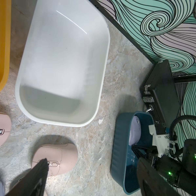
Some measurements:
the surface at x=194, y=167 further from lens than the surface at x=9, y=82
Yes.
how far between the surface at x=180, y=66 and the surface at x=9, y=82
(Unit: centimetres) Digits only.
78.5
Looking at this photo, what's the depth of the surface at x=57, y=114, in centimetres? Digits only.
25.3
